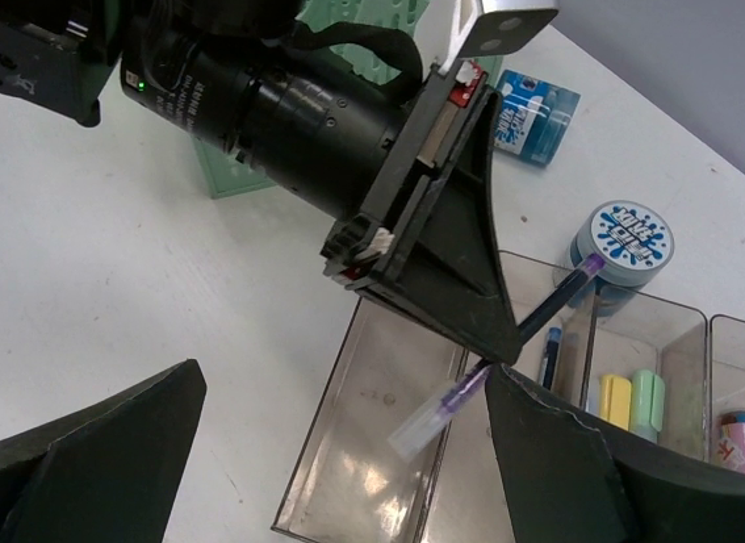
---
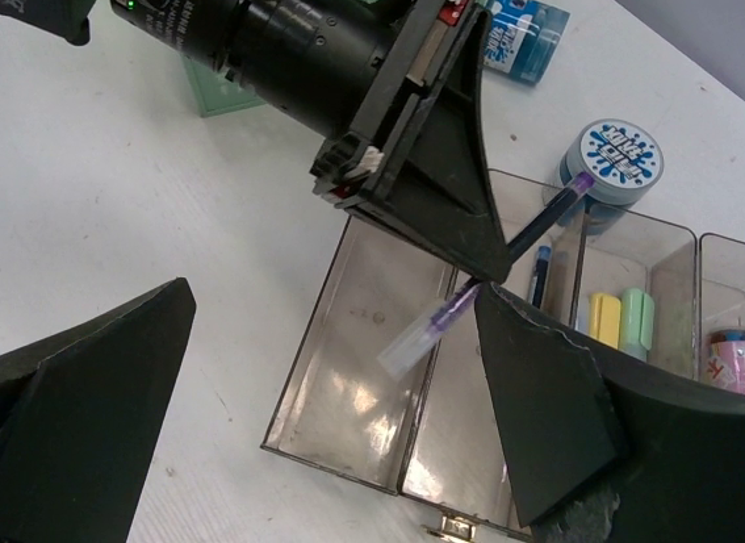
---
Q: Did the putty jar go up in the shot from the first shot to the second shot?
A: Yes
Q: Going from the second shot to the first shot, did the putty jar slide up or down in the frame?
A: Down
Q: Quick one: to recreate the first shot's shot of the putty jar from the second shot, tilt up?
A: Yes
